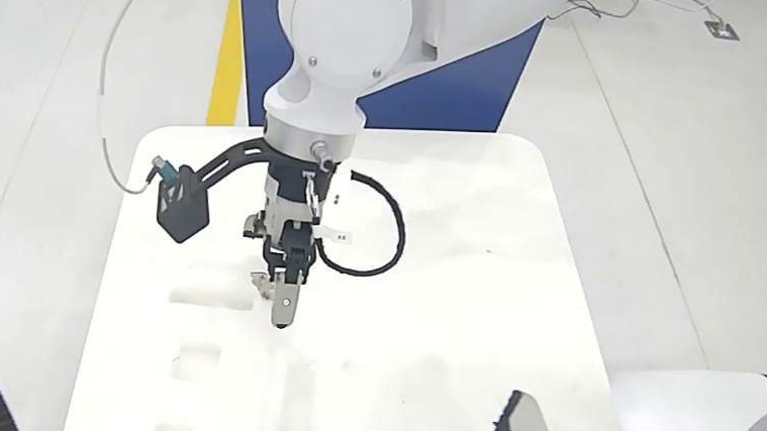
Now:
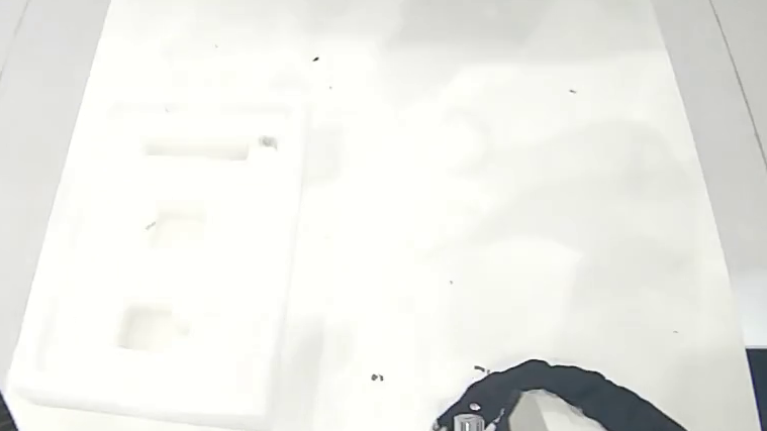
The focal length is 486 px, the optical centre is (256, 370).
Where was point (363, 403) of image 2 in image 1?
out of view
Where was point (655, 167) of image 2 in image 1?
[554, 310]
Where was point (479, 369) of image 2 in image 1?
out of view
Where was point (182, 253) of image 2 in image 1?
[198, 381]
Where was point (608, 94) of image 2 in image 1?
[517, 253]
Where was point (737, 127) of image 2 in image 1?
[647, 240]
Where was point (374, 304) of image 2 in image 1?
[346, 419]
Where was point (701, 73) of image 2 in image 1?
[614, 195]
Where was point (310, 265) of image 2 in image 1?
[296, 388]
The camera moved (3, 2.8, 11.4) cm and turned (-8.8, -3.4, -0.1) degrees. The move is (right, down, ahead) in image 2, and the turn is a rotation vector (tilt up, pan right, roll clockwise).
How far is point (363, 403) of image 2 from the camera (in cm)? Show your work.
In image 1: out of view, so can't triangulate
Estimated depth ≈ 37.4 cm
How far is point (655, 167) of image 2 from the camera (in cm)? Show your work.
In image 1: (554, 310)
Lens distortion: too large to triangulate
Estimated depth ≈ 41.7 cm
